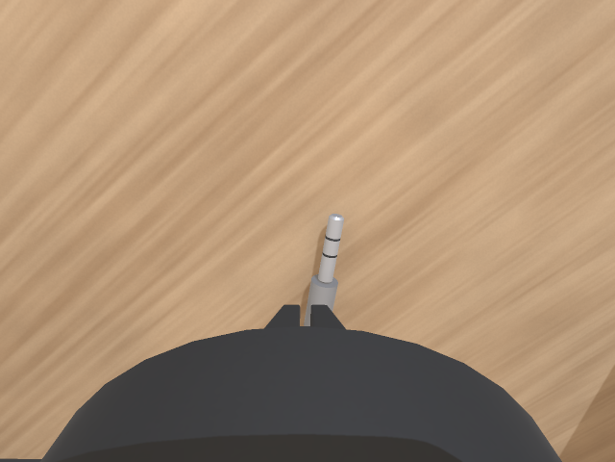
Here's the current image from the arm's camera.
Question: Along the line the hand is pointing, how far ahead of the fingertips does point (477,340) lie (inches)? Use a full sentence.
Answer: The fingertips would come level with point (477,340) after a forward move of 1.8 inches.

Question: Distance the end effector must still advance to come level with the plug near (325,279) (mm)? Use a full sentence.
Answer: Projected onto the approach axis, the distance from the fingertips to the plug near (325,279) comes to 33 millimetres.

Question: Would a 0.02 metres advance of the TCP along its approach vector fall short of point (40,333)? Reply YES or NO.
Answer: YES.

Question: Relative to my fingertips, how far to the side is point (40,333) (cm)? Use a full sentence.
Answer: Seen from the wrist camera, point (40,333) is offset from the fingertips by 12.1 centimetres to the left.

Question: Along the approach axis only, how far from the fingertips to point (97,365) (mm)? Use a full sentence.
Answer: The forward distance from the fingertips along the approach axis to point (97,365) is 35 millimetres.

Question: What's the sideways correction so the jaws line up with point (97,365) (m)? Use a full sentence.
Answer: The horizontal offset in the image from the tool tip to point (97,365) is 0.100 metres to the left.

